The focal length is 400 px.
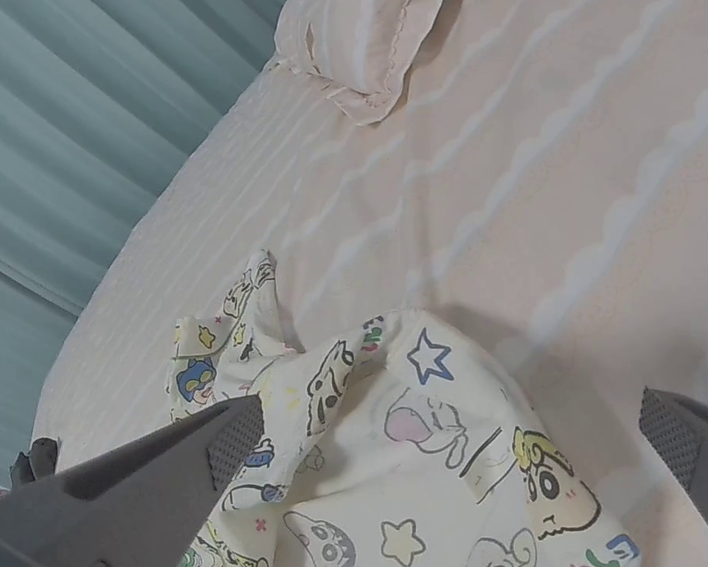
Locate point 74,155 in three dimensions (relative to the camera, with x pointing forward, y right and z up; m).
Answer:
(1.297, -1.030, 0.407)

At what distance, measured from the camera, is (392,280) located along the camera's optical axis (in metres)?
0.258

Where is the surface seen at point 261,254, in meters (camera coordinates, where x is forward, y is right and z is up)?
(0.396, -0.090, 0.026)

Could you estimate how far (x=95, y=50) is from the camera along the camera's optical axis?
113.2 centimetres

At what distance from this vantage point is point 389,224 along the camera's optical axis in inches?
11.24

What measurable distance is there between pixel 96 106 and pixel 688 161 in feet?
5.322

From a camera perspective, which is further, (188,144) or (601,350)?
(188,144)

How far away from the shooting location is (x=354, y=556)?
185mm

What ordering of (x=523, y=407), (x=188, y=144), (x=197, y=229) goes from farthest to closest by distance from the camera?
(x=188, y=144) → (x=197, y=229) → (x=523, y=407)

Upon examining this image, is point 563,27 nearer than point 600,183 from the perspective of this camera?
No

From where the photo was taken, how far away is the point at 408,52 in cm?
36.0

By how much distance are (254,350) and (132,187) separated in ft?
4.539

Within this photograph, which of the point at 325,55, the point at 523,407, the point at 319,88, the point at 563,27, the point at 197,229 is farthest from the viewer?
the point at 197,229

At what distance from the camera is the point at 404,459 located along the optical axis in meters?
0.187

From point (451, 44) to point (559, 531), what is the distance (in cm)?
39.1

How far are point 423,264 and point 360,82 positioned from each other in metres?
0.263

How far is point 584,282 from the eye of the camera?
0.164 m

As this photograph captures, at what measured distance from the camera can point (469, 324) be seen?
20.1cm

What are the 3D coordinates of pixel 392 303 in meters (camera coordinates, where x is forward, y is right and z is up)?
(0.247, 0.023, -0.013)

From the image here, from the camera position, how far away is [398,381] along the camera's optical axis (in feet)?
0.621

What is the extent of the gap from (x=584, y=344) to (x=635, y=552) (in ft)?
0.281

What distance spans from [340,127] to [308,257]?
167mm
